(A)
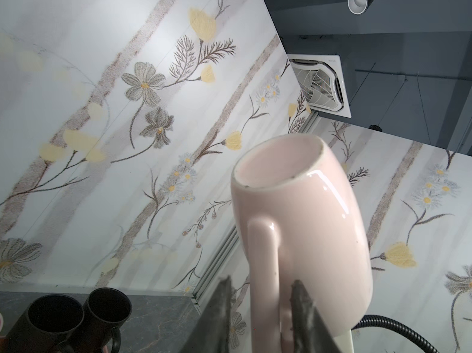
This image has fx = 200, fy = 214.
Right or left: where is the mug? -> left
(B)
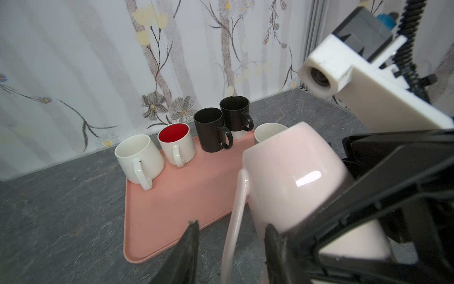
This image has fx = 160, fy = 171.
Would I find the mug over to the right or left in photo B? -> left
